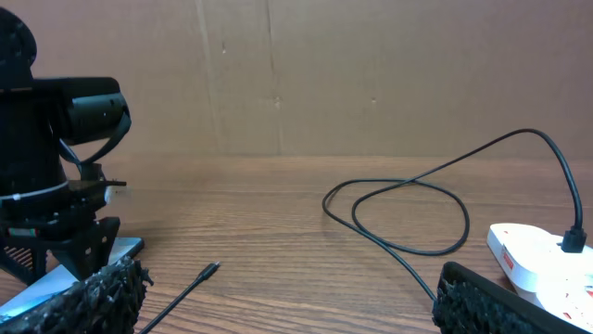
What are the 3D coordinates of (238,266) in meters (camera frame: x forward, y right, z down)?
(0.357, -0.066, 0.120)

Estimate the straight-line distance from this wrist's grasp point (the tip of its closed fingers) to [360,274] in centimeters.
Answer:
26.1

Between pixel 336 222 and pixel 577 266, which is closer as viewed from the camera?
pixel 577 266

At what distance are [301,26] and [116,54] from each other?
0.401 metres

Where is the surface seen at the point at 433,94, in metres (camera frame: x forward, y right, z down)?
(0.541, 0.251, -0.129)

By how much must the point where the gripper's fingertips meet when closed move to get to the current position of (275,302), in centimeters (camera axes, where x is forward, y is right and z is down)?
(21.1, -1.9, 10.5)

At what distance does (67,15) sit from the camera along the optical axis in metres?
0.616

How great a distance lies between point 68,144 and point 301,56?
0.399 meters

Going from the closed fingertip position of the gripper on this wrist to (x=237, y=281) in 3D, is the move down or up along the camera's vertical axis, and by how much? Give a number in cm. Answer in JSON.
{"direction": "down", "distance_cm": 9.5}

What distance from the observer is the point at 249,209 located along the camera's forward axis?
1.532 ft

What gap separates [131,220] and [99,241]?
16.0 centimetres

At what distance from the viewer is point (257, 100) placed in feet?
2.012

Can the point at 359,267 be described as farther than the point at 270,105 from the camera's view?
No

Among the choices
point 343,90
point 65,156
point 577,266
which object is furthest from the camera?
point 343,90

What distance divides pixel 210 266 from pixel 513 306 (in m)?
0.336

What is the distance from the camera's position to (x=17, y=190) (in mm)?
270

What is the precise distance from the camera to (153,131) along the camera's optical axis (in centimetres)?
69.4

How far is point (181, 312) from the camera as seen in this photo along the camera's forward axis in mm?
304

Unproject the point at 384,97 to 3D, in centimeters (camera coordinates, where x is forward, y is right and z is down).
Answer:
(56.0, 16.8, -12.7)

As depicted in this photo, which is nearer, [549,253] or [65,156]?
[549,253]

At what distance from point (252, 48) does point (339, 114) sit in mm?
209

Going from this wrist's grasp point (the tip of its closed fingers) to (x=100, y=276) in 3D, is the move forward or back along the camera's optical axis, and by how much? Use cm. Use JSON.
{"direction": "back", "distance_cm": 1.9}

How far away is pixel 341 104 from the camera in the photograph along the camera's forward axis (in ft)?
1.911

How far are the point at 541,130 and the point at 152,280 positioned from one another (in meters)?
0.659

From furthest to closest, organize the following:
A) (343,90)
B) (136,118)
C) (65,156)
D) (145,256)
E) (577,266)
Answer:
(136,118)
(343,90)
(145,256)
(65,156)
(577,266)

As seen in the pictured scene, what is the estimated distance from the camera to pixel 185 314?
11.83 inches

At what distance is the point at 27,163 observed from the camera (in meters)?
0.270
